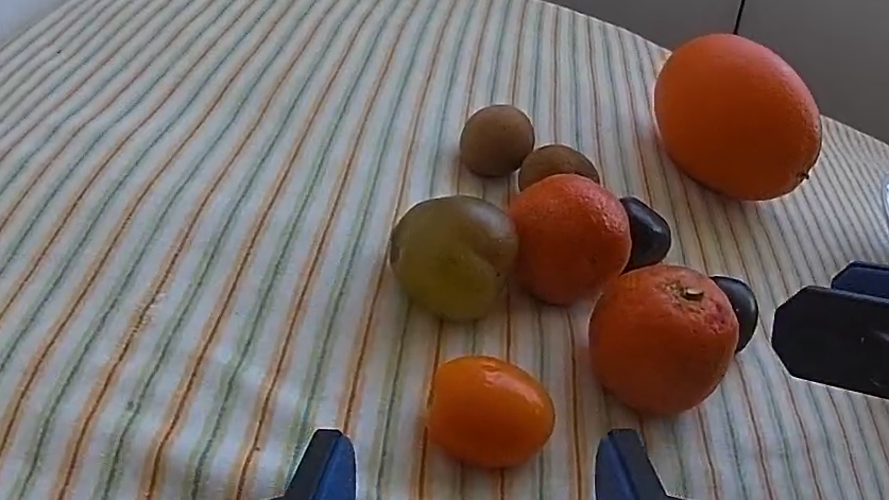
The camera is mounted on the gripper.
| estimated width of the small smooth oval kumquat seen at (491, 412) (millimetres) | 28 |
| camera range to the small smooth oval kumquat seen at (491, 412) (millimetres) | 134 |
